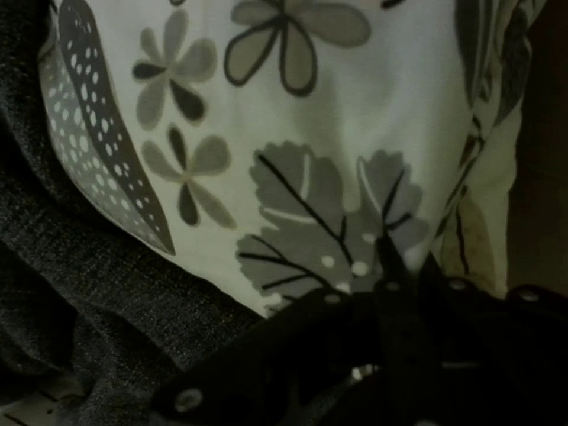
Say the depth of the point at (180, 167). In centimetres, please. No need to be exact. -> It's roughly 18 centimetres from the lens.
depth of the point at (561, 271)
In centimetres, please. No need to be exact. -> 27 centimetres or so.
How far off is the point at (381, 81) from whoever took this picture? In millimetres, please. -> 134 millimetres or so.
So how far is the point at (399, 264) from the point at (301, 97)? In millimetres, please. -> 64 millimetres or so.
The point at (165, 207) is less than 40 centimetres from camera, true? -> yes
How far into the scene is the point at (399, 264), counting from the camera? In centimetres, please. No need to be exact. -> Close to 14 centimetres.
